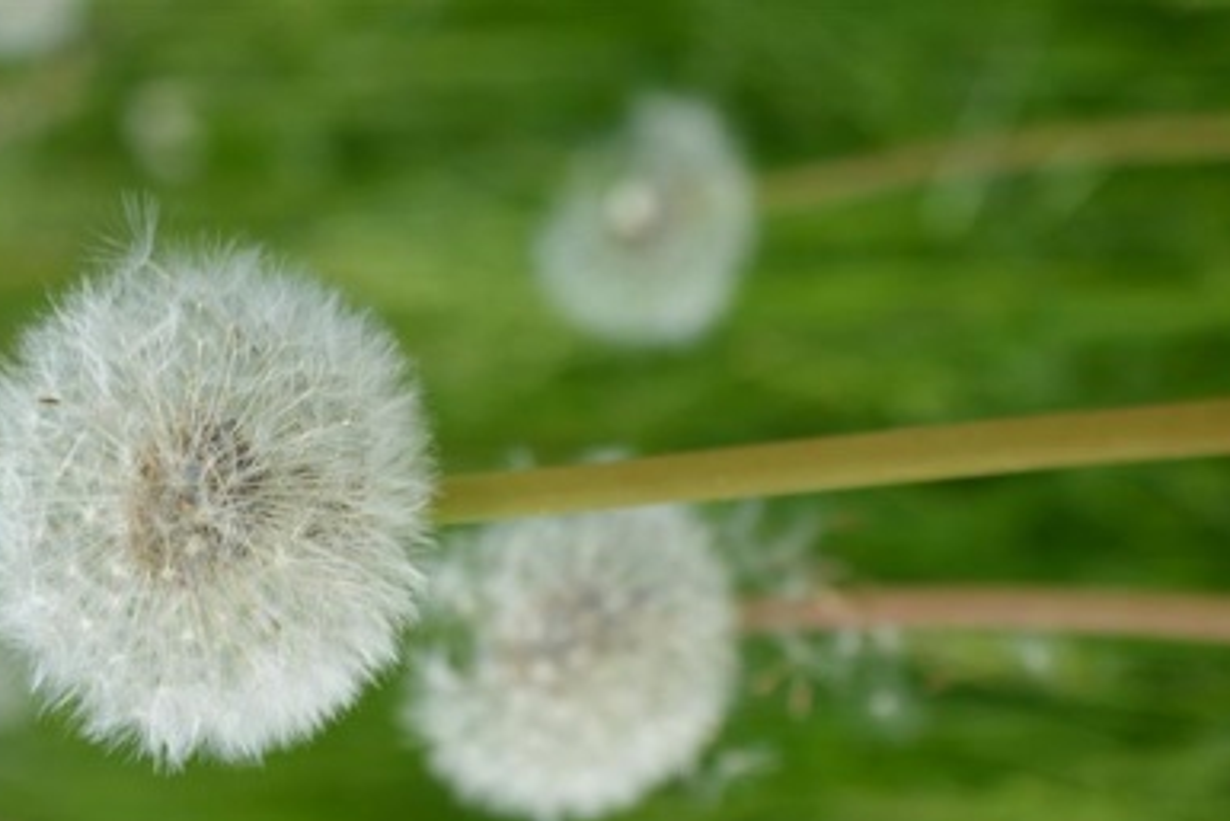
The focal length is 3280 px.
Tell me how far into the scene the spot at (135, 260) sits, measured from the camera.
29.2 cm.
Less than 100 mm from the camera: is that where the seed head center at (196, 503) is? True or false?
False.
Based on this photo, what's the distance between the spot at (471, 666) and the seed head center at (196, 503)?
9.4 cm.
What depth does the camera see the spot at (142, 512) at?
28.6 cm.
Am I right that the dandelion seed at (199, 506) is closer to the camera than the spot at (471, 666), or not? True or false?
True.
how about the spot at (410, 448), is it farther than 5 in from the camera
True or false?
True.
